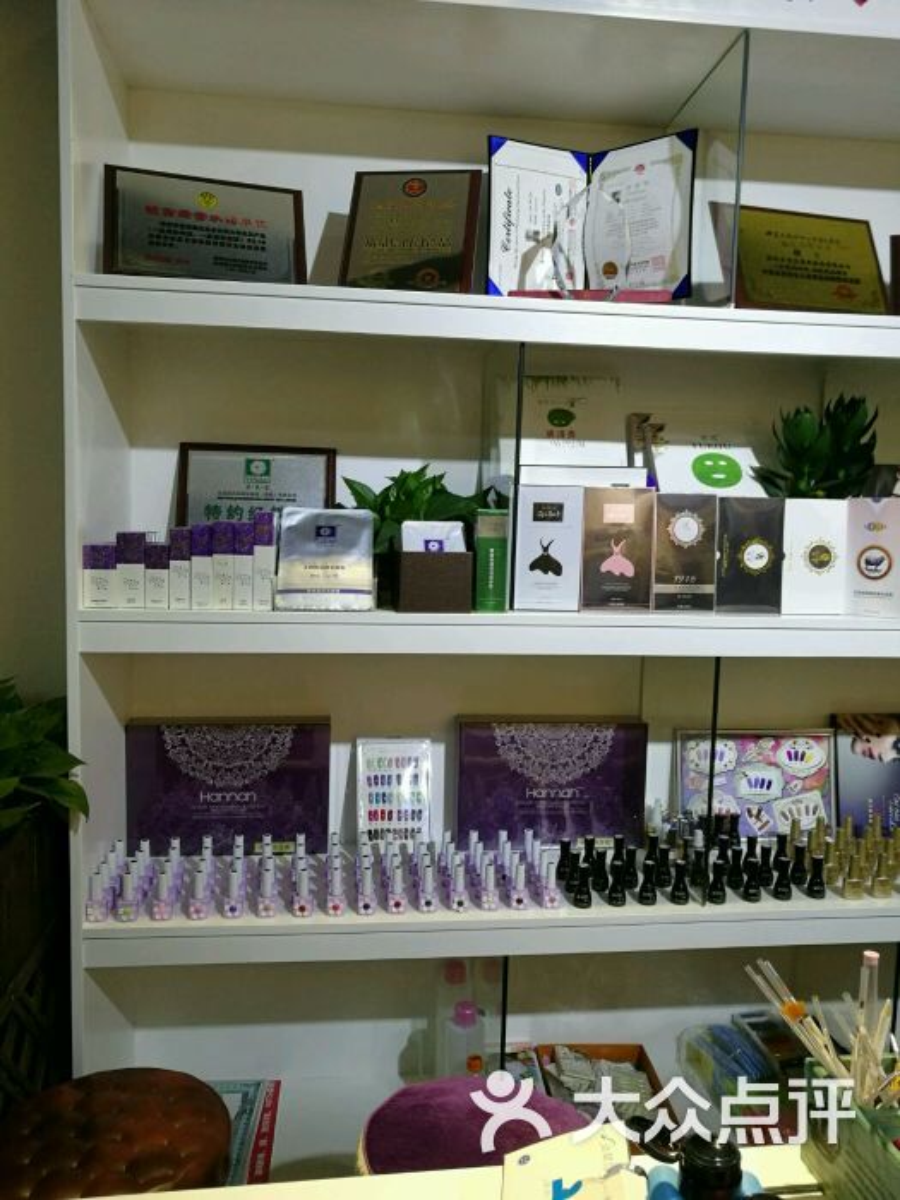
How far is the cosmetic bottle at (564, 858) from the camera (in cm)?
178.0
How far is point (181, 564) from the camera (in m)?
1.383
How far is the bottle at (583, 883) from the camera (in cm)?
154.4
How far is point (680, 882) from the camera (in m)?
1.647
